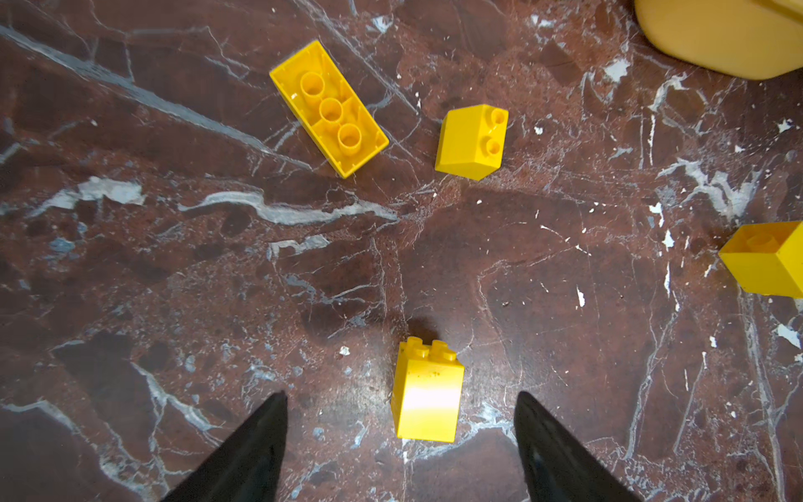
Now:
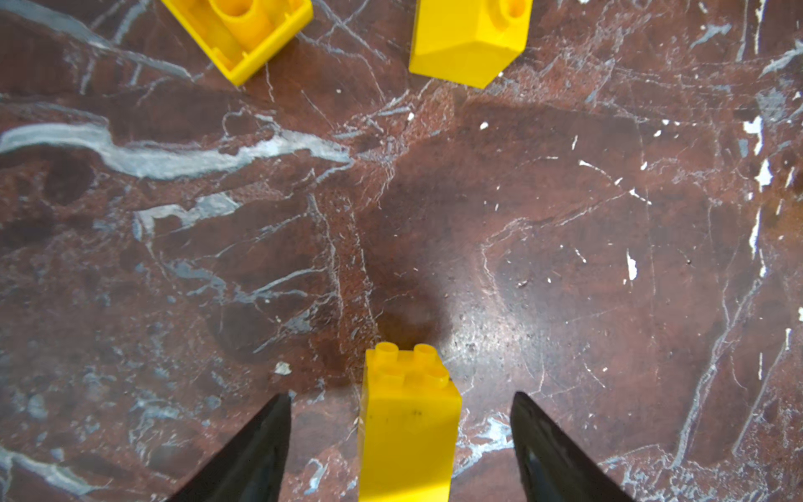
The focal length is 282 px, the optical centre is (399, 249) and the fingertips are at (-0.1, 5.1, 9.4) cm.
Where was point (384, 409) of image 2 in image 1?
[416, 369]
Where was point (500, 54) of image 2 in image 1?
[487, 168]
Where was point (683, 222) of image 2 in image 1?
[614, 268]
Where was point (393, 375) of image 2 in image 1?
[422, 350]
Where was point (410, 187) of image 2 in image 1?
[432, 236]
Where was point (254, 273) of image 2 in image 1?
[333, 285]
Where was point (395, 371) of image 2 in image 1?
[422, 348]
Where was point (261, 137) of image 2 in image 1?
[346, 203]
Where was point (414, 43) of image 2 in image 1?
[439, 158]
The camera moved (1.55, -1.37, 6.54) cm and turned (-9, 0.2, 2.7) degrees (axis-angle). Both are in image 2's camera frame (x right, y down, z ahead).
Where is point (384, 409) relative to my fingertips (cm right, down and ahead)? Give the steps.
Match in image 1: (416, 369)
Lens distortion: small
With the camera's turn undone = (416, 369) rotated by (9, -0.2, -2.7) degrees = (418, 319)
Disparity in y = 319 − 409 = -90 px
Pixels from centre = 319 − 249 = 70 px
Depth = (focal length × move down − pixels from centre × move ahead) ÷ disparity = (282 × (-1.37) − 70 × 6.54) ÷ (-90) = (-386.34 − 457.8) ÷ (-90) = -844.14 ÷ (-90) = 9.4 cm
Right of the camera ≈ -0.5 cm
Down from the camera ≈ 5.0 cm
From the fingertips = (right, down, depth) − fingertips = (-0.5, 5.0, 9.4) − (-0.1, 5.1, 9.4) = (-0.4, -0.1, 0.0) cm
Between the fingers? yes
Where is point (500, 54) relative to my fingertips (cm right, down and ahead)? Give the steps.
Match in image 1: (487, 168)
Lens distortion: small
With the camera's turn undone = (487, 168) rotated by (9, -0.2, -2.7) degrees = (486, 113)
Disparity in y = 113 − 54 = 59 px
Pixels from centre = 113 − 249 = -136 px
Depth = (focal length × move down − pixels from centre × move ahead) ÷ disparity = (282 × (-1.37) − (-136) × 6.54) ÷ 59 = (-386.34 − (-889.44)) ÷ 59 = 503.1 ÷ 59 = 8.5 cm
Right of the camera ≈ 3.1 cm
Down from the camera ≈ -5.5 cm
From the fingertips = (right, down, depth) − fingertips = (3.1, -5.5, 8.5) − (-0.1, 5.1, 9.4) = (3.2, -10.6, -0.9) cm
Between the fingers? no
